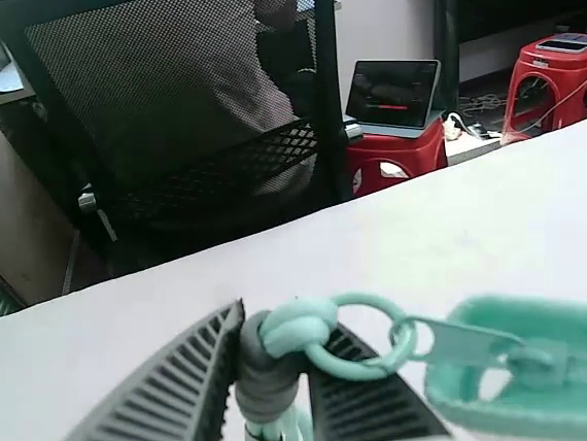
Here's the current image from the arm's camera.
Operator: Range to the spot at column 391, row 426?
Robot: I'd say 8.8 centimetres.
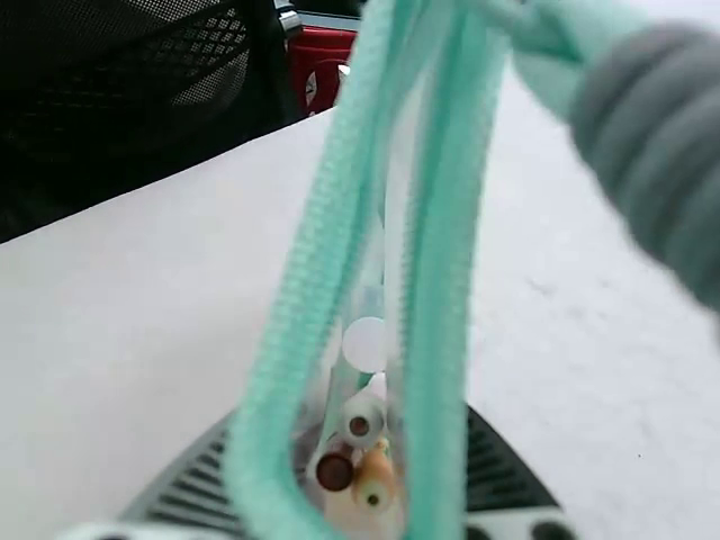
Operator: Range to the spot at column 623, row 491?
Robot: I'd say 21.7 centimetres.
